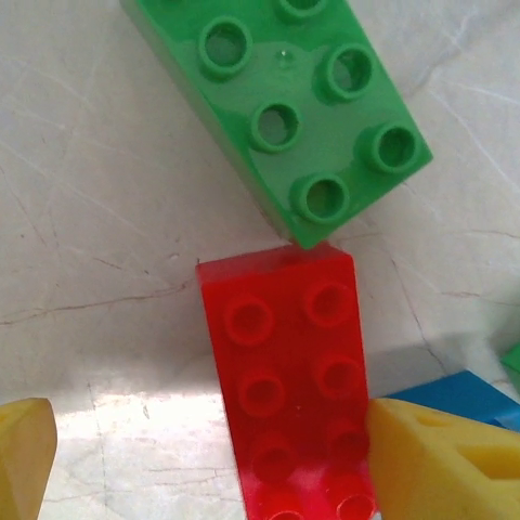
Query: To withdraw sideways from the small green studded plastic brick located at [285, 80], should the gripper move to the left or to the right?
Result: left
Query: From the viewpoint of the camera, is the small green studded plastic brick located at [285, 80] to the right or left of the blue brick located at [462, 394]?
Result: left
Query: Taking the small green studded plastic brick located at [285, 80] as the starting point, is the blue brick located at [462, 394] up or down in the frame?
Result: down
